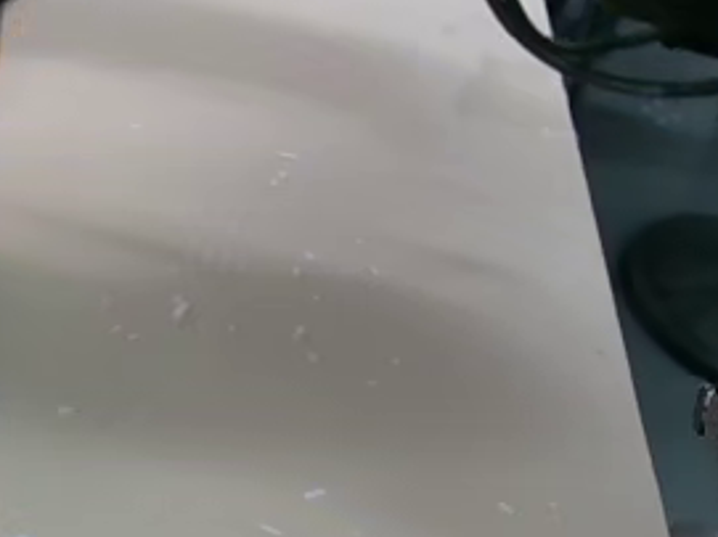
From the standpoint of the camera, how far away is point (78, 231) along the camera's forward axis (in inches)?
14.58

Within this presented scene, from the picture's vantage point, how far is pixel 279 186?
421 millimetres

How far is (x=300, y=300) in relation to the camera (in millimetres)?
377

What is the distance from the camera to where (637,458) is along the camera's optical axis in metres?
0.368

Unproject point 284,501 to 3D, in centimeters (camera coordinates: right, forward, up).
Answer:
(-2.3, 31.2, -7.0)

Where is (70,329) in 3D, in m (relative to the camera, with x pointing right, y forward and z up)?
(-0.095, 0.336, -0.020)

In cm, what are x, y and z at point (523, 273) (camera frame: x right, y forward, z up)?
(6.4, 42.4, -0.2)

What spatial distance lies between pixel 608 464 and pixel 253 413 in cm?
12.3

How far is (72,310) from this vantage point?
342mm

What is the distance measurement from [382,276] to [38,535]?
0.555ft

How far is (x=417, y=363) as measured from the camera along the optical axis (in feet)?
1.215

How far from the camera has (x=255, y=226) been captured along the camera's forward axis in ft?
1.309

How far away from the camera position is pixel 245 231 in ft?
1.296

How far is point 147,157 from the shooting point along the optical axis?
0.411 metres
